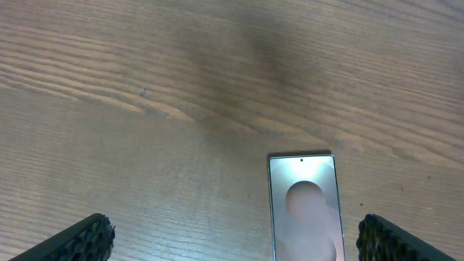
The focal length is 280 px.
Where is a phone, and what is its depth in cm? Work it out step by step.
Pixel: (307, 231)
Opposite edges: (272, 222), (340, 218)
Apparent size = sqrt((340 - 272)^2 + (222 - 218)^2) = 68 px
Actual size: about 7.6 cm
Depth = focal length * actual size / apparent size = 280 * 7.6 / 68 = 31.3 cm
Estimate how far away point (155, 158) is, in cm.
31.9
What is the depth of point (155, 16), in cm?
35.7
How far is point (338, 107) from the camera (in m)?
0.35
